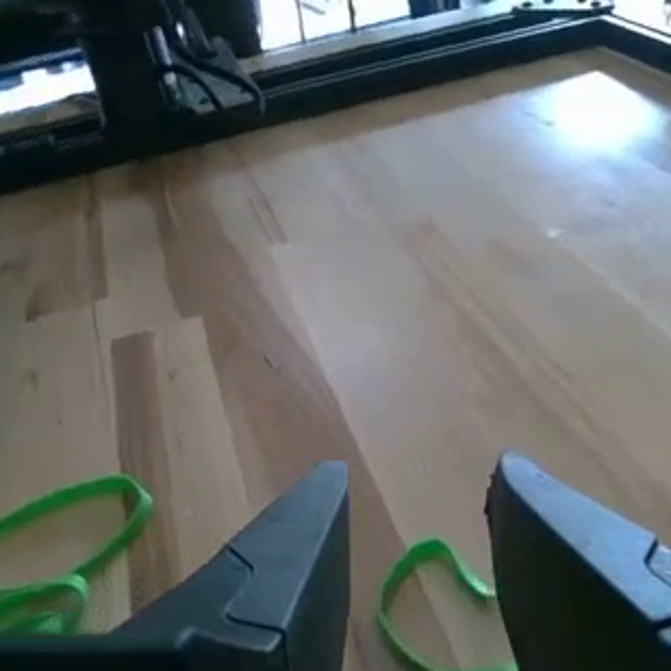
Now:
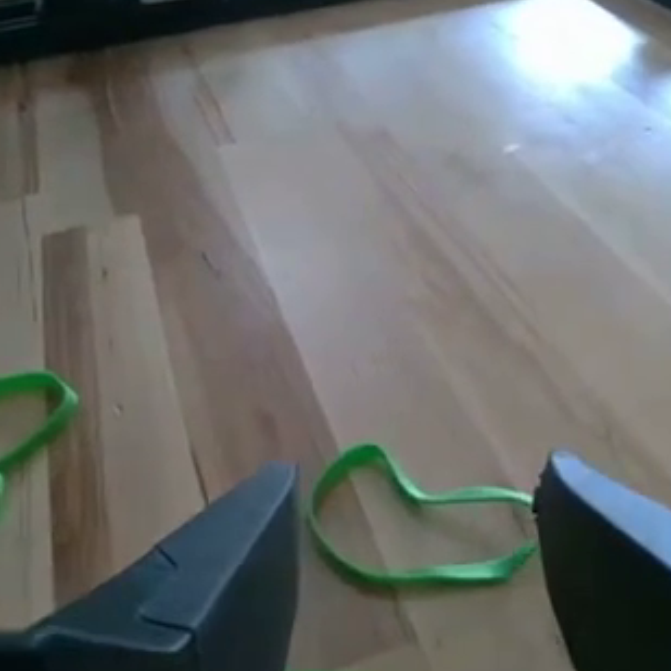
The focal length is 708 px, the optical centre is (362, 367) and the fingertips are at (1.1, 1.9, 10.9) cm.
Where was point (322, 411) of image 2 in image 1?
[385, 506]
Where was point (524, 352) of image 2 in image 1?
[581, 441]
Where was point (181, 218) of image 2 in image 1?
[240, 318]
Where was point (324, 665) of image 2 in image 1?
out of view
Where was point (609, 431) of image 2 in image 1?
[670, 515]
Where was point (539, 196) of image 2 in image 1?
[585, 280]
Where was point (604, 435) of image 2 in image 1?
[666, 520]
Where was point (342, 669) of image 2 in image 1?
out of view
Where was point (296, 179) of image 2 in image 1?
[347, 274]
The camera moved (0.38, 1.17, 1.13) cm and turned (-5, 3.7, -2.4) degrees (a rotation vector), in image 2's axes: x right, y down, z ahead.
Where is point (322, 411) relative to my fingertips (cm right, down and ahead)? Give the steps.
Match in image 1: (385, 506)
Lens distortion: small
Without the rotation = (385, 506) rotated by (5, -3.7, 2.4) degrees = (335, 443)
Disparity in y = 443 - 411 = 32 px
Pixels from centre = 443 - 367 = 76 px
Depth = (focal length × move down - pixels from centre × move ahead) / disparity = (708 × 1.17 - 76 × 1.13) / 32 = (828.36 - 85.88) / 32 = 742.48 / 32 = 23.2 cm
Right of the camera = (x - centre x) × depth / focal length = (322 - 362) × 23.2 / 708 = -1.3 cm
Down from the camera = (y - centre y) × depth / focal length = (411 - 367) × 23.2 / 708 = 1.4 cm
From the fingertips = (right, down, depth) - fingertips = (-1.3, 1.4, 23.2) - (1.1, 1.9, 10.9) = (-2.4, -0.5, 12.3) cm
Between the fingers? no
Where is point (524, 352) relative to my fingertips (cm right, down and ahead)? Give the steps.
Match in image 1: (581, 441)
Lens distortion: small
Without the rotation = (581, 441) rotated by (5, -3.7, 2.4) degrees = (529, 386)
Disparity in y = 386 - 352 = 34 px
Pixels from centre = 386 - 367 = 19 px
Depth = (focal length × move down - pixels from centre × move ahead) / disparity = (708 × 1.17 - 19 × 1.13) / 34 = (828.36 - 21.47) / 34 = 806.89 / 34 = 23.7 cm
Right of the camera = (x - centre x) × depth / focal length = (524 - 362) × 23.7 / 708 = 5.4 cm
Down from the camera = (y - centre y) × depth / focal length = (352 - 367) × 23.7 / 708 = -0.5 cm
From the fingertips = (right, down, depth) - fingertips = (5.4, -0.5, 23.7) - (1.1, 1.9, 10.9) = (4.3, -2.4, 12.8) cm
Between the fingers? no
